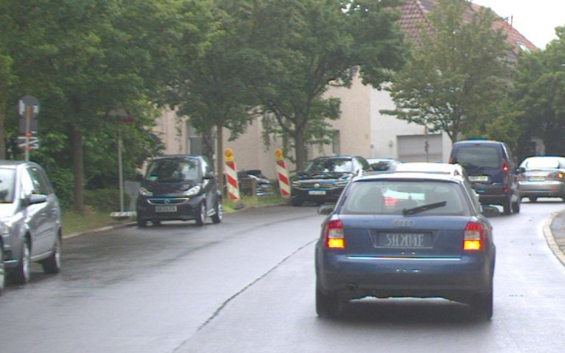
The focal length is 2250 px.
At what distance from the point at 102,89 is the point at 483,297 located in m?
29.3

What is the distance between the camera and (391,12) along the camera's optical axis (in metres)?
71.1

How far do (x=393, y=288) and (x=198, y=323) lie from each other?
1.89 meters

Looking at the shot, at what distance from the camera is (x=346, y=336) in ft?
64.4

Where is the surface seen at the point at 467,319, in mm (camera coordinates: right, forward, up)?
(1713, 20839, -1316)

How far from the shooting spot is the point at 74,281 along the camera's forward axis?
95.9ft

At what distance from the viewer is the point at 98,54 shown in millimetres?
47577

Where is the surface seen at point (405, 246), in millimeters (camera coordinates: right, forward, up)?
(1122, 20508, -638)

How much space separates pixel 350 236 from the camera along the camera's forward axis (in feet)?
68.2

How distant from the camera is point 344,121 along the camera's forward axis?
7762cm

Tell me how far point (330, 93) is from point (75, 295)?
1840 inches

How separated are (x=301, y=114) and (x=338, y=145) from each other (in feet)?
18.5

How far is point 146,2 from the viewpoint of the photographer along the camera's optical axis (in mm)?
50163

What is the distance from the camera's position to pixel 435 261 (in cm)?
2059

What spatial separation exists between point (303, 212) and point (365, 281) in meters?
46.7

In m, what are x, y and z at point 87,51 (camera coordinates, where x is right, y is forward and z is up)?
(-3.99, 46.51, 2.54)

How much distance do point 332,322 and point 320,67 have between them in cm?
4859

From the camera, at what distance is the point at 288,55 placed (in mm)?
63609
